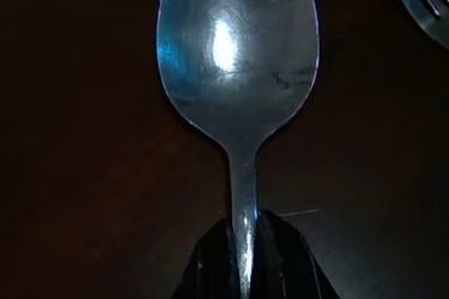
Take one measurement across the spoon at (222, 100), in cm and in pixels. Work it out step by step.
Real size ~ 3.1 cm
Edge pixels: (170, 100), (305, 100)
Size in the image = 305 - 170 = 135 px
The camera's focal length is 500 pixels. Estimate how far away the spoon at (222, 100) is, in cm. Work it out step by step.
Distance from the camera = focal length * real size / size in the image = 500 * 3.1 / 135 = 11.5 cm
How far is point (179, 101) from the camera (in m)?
0.116
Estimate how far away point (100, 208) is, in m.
0.115
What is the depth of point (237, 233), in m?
0.110
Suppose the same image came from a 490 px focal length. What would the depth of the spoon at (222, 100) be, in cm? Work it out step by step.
Distance from the camera = focal length * real size / size in the image = 490 * 3.1 / 135 = 11.3 cm
